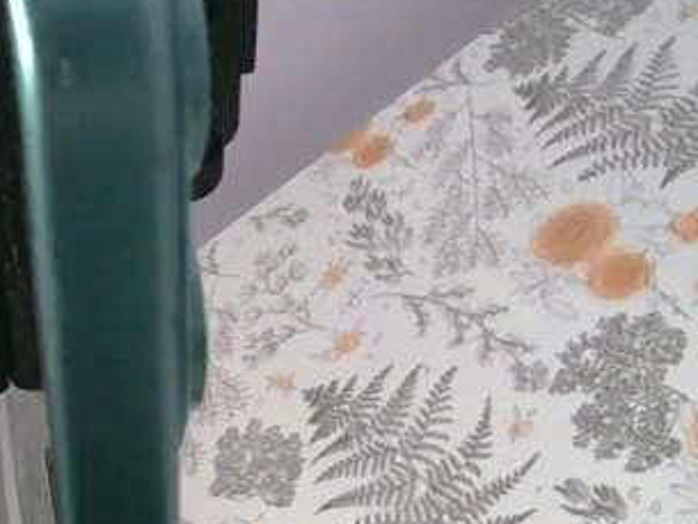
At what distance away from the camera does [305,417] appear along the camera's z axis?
550 millimetres

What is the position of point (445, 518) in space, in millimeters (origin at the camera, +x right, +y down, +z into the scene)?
(42, 118, 468)

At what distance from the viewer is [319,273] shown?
625mm

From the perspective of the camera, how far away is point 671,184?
0.537m

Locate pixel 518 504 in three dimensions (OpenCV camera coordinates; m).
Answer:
(0.072, 0.107, 0.455)

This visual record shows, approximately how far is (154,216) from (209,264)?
2.083ft

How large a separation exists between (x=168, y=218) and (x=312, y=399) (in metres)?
0.502

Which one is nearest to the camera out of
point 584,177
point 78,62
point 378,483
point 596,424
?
point 78,62

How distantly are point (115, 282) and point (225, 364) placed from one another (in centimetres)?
55.6

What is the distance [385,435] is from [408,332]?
2.55 inches

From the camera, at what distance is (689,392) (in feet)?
1.492

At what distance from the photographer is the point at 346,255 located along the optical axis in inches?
24.60

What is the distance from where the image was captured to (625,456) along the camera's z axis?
44.9 centimetres

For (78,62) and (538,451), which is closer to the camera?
(78,62)

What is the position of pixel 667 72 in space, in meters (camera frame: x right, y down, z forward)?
(0.165, -0.101, 0.592)

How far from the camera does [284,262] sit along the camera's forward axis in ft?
2.138

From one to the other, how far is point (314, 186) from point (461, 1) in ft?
0.586

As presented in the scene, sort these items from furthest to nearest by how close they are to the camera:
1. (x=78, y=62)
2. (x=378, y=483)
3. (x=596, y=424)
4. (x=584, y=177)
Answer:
1. (x=584, y=177)
2. (x=378, y=483)
3. (x=596, y=424)
4. (x=78, y=62)

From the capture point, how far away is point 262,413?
0.569 meters

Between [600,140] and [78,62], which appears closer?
[78,62]

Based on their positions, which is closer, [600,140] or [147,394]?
[147,394]

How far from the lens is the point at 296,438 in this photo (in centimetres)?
54.3
